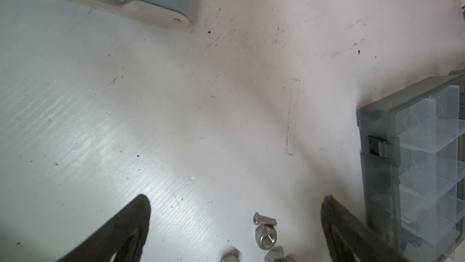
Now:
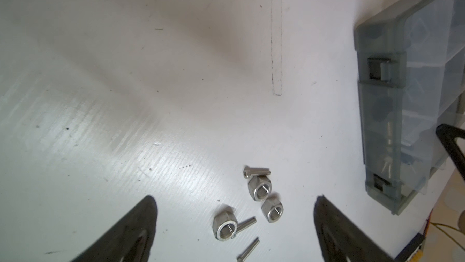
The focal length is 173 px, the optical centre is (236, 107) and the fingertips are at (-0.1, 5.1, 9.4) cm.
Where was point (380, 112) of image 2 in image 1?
[381, 185]
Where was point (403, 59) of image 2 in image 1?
[397, 143]
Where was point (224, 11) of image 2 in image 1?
[257, 89]
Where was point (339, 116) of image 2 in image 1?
[343, 181]
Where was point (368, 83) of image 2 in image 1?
[369, 157]
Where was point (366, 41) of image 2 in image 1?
[367, 121]
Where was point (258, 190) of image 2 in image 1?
[264, 238]
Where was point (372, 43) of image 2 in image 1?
[372, 124]
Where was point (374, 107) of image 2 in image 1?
[376, 179]
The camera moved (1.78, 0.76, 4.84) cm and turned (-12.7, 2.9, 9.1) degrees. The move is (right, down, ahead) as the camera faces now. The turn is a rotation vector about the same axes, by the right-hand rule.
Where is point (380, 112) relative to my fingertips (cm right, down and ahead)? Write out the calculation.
Match in image 1: (381, 185)
Lens distortion: small
Corrected for the turn = (381, 185) rotated by (12.7, -2.9, -9.1) degrees = (366, 120)
Parallax in x = 366 − 380 = -14 px
Pixels from centre = 366 − 236 = 130 px
Depth = (focal length × move right − pixels from centre × move ahead) / parallax = (173 × 1.78 − 130 × 4.84) / (-14) = (307.94 − 629.2) / (-14) = -321.26 / (-14) = 22.9 cm
Right of the camera = (x − centre x) × depth / focal length = (380 − 236) × 22.9 / 173 = 19.1 cm
Down from the camera = (y − centre y) × depth / focal length = (112 − 107) × 22.9 / 173 = 0.7 cm
From the fingertips = (right, down, depth) − fingertips = (19.1, 0.7, 22.9) − (-0.1, 5.1, 9.4) = (19.2, -4.4, 13.5) cm
Between the fingers? no
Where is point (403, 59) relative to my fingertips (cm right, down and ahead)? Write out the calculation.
Match in image 1: (397, 143)
Lens distortion: small
Corrected for the turn = (397, 143) rotated by (12.7, -2.9, -9.1) degrees = (381, 80)
Parallax in x = 381 − 403 = -22 px
Pixels from centre = 381 − 236 = 145 px
Depth = (focal length × move right − pixels from centre × move ahead) / parallax = (173 × 1.78 − 145 × 4.84) / (-22) = (307.94 − 701.8) / (-22) = -393.86 / (-22) = 17.9 cm
Right of the camera ≈ 17.4 cm
Down from the camera ≈ -4.7 cm
From the fingertips = (right, down, depth) − fingertips = (17.4, -4.7, 17.9) − (-0.1, 5.1, 9.4) = (17.5, -9.8, 8.5) cm
Between the fingers? no
